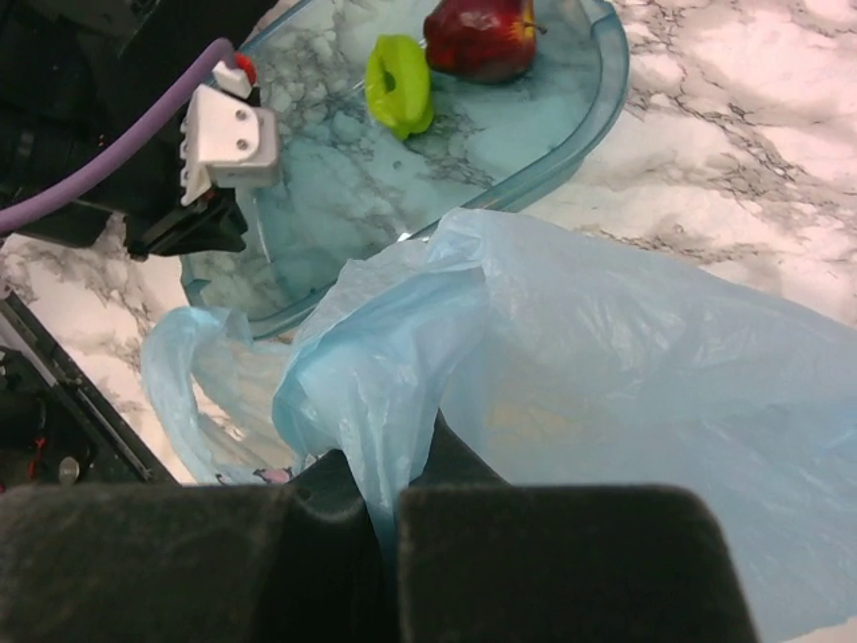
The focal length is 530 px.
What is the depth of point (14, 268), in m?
0.651
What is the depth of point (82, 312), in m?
0.586
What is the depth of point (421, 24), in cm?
48.2
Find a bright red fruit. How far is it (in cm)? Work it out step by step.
Pixel: (480, 40)
Edges: (426, 41), (534, 41)
Apparent span = 534 - 426 = 108 px
Physical span: about 8.4 cm
Distance from the camera = focal length * physical span / apparent span = 530 * 8.4 / 108 = 41.2 cm
